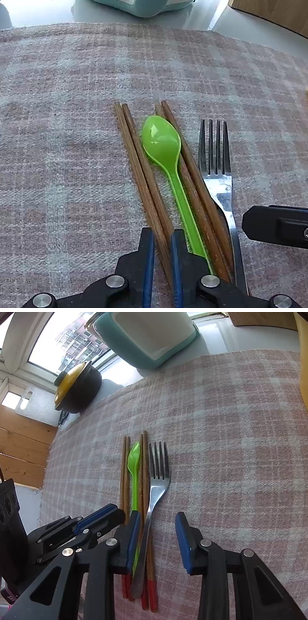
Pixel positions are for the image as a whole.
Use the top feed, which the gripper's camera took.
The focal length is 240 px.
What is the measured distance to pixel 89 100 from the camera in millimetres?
167

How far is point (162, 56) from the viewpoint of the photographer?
0.681 feet

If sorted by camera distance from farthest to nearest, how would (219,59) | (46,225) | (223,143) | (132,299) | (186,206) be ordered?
1. (219,59)
2. (223,143)
3. (186,206)
4. (46,225)
5. (132,299)

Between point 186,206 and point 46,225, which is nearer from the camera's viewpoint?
point 46,225

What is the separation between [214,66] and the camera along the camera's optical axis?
21.8 centimetres

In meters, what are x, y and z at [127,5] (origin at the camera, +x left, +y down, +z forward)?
(0.030, -0.164, 0.219)

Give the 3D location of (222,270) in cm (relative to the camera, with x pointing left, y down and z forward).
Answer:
(-4.1, 7.0, 12.4)

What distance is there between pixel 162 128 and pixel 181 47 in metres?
0.117

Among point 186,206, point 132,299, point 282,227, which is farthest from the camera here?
point 186,206

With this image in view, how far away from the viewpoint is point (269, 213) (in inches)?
4.18

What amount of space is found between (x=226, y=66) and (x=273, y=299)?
0.217m

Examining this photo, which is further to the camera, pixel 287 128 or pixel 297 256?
pixel 287 128

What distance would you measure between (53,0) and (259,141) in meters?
0.300

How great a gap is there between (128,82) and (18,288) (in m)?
0.164

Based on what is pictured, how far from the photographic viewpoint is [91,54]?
191mm

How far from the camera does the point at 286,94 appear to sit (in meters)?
0.231

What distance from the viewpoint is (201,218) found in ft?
0.454

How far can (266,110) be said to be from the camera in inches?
8.13

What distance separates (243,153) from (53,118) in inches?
5.62

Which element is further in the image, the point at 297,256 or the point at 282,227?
the point at 297,256

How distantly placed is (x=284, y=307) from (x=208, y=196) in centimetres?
9.3

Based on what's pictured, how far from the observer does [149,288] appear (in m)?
0.074

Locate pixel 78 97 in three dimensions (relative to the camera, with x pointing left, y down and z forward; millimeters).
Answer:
(56, -43, 166)
